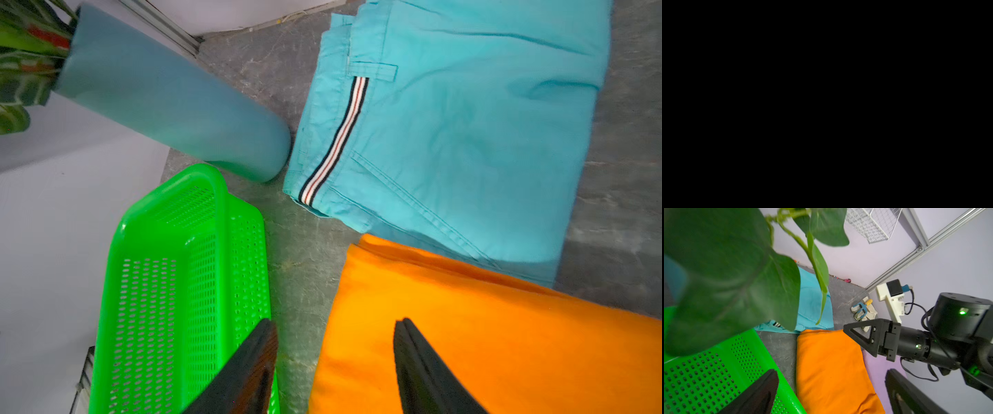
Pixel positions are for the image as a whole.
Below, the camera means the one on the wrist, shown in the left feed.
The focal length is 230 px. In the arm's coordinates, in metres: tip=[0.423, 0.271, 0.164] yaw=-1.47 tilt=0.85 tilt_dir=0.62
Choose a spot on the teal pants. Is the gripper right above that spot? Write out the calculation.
Teal pants: at (466, 125)
Spot straight below the gripper: (399, 301)
Offset right in the image ≈ 0.064 m
Offset up in the image ≈ 0.130 m
Image right, in the arm's axes = (cos(yaw), sin(yaw)) = (cos(-1.47), sin(-1.47)) = (0.101, -0.995)
Image up, in the arm's axes = (-sin(yaw), cos(yaw)) = (0.995, 0.101)
Move = offset right × image right + offset up × image up = 0.064 × (0.101, -0.995) + 0.130 × (0.995, 0.101) = (0.136, -0.051) m
Target = tip + move = (0.423, 0.271) + (0.136, -0.051) = (0.559, 0.220) m
Length of the move = √(0.136² + (-0.051)²) = 0.145 m
Lined up (within 0.02 m)? 0.145 ≥ 0.02, so no
